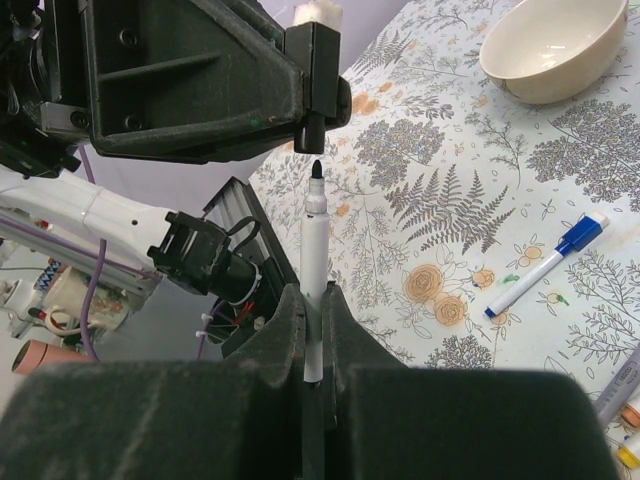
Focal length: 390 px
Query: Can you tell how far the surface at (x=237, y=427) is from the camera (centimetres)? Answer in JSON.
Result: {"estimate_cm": 3.5}
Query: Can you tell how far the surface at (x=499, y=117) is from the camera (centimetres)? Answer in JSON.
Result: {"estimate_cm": 41.1}
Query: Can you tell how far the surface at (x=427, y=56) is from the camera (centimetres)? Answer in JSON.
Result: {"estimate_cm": 55.8}
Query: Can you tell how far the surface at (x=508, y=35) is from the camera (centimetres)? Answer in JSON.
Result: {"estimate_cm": 38.7}
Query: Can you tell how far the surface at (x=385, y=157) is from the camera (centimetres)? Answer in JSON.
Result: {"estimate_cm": 50.7}
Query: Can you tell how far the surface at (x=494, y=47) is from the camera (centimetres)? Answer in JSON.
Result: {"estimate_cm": 38.6}
